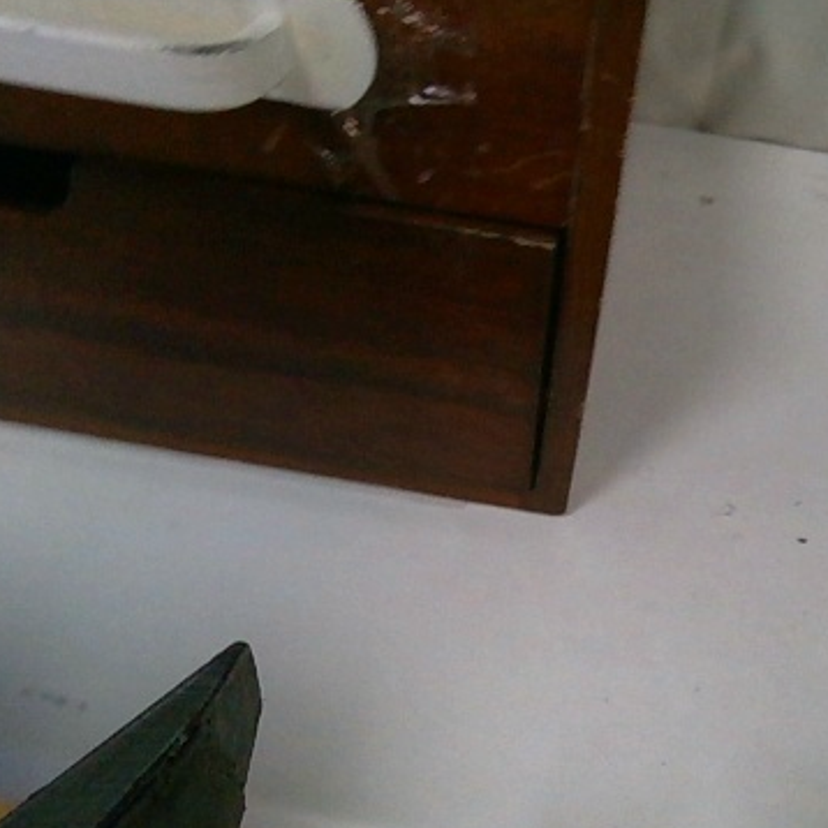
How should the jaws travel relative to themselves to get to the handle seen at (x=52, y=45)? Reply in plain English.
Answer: 0.117 meters left, 0.049 meters up and 0.144 meters forward.
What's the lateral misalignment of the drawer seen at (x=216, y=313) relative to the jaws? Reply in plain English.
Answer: Around 0.112 meters left.
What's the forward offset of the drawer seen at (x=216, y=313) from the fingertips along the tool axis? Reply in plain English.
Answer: The drawer seen at (x=216, y=313) is 0.197 meters ahead.
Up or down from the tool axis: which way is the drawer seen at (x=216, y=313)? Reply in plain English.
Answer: Move the gripper down.
